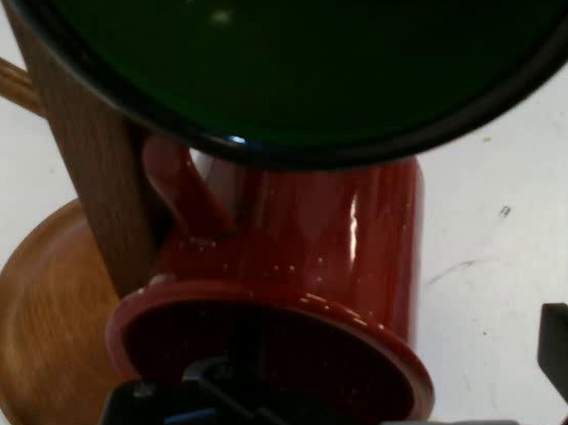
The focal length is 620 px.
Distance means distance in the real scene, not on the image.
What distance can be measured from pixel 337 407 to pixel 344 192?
84mm

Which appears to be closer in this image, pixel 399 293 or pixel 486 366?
pixel 399 293

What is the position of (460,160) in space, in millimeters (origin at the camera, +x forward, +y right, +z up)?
(353, 100, 29)

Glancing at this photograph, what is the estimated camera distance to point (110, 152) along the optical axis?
169 mm

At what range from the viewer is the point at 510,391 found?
27.8 centimetres

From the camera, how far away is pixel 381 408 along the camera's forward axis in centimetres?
21.1

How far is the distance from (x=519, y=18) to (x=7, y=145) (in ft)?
1.062

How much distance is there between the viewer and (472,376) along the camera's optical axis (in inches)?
11.10

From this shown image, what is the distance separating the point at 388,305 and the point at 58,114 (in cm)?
10.1

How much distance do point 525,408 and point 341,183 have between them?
151 millimetres

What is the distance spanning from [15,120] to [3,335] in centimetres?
14.8

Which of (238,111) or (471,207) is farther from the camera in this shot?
(471,207)

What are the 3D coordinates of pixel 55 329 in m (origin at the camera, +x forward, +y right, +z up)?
(0.276, -0.101, -0.052)

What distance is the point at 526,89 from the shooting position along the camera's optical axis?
9.6 cm

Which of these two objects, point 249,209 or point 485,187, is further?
point 485,187

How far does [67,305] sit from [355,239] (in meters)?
0.159

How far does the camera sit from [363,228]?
0.187 meters

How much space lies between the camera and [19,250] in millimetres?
287

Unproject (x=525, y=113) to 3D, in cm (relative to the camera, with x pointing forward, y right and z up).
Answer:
(37.4, 14.4, 5.9)

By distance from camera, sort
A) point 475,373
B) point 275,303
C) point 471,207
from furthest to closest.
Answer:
point 471,207
point 475,373
point 275,303

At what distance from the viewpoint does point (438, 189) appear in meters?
0.341

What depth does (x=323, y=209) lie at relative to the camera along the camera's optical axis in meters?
0.185

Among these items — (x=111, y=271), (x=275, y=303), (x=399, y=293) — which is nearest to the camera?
(x=275, y=303)
